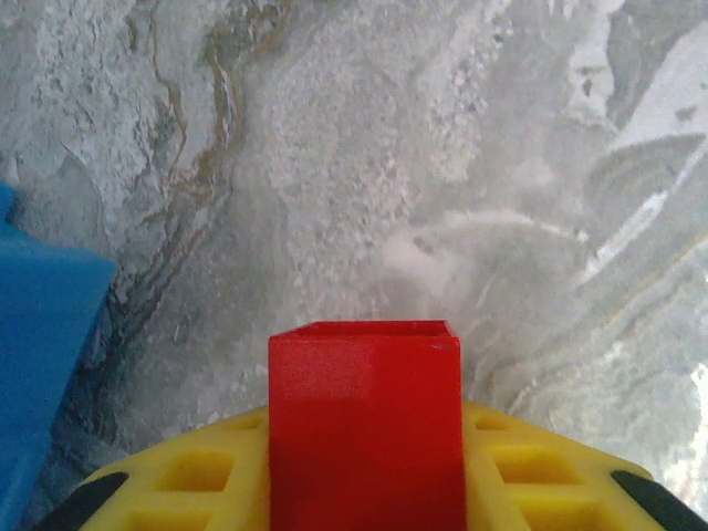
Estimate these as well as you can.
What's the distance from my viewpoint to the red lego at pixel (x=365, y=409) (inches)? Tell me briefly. It's roughly 2.5 inches from the lens.
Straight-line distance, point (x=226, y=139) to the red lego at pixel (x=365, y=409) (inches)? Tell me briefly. That's roughly 3.3 inches.
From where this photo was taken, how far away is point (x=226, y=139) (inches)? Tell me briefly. Roughly 4.5 inches.
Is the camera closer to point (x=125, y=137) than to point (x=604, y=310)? No.
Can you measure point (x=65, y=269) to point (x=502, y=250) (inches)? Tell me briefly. Looks like 3.5 inches.
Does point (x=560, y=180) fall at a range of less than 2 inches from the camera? No.
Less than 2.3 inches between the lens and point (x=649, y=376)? No.
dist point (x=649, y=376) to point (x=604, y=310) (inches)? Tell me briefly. 0.6 inches
